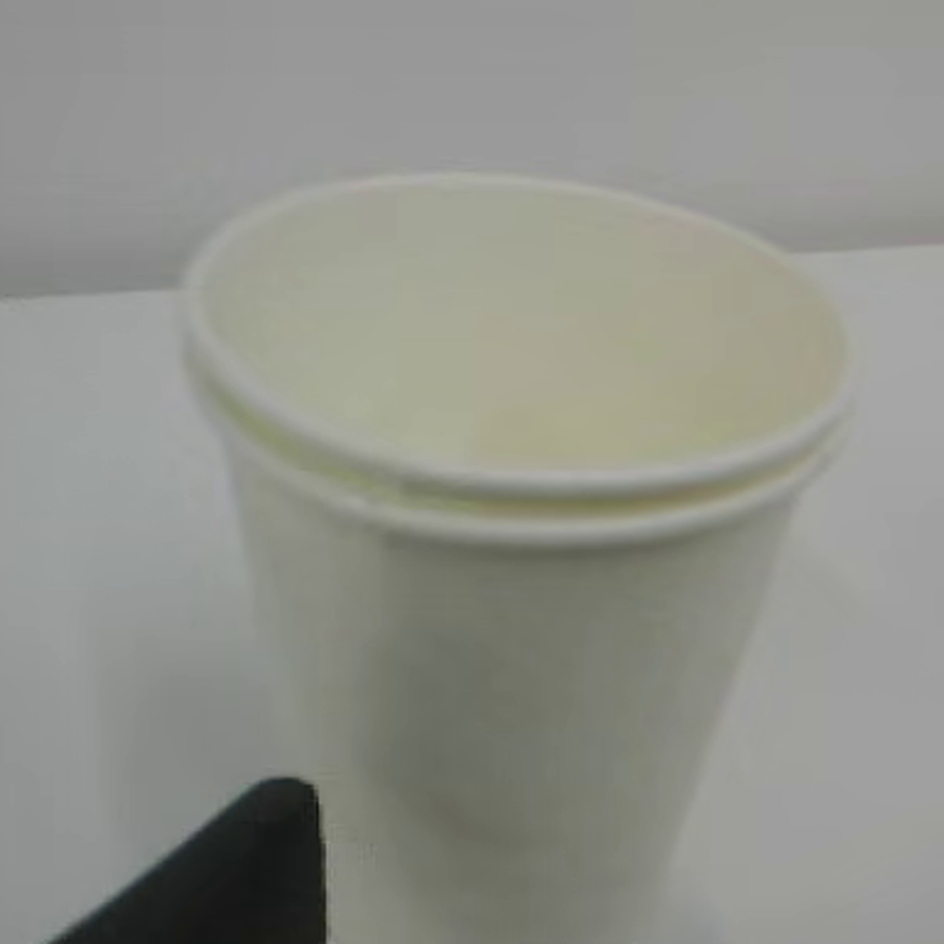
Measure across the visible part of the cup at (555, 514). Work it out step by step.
Actual size ≈ 9.9 cm
Endpoints: (470, 178), (655, 903)
Size in pixels = √((655 - 470)² + (903 - 178)²) = 748 px
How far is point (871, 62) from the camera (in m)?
0.38
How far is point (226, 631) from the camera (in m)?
0.22
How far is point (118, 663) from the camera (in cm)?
20.6
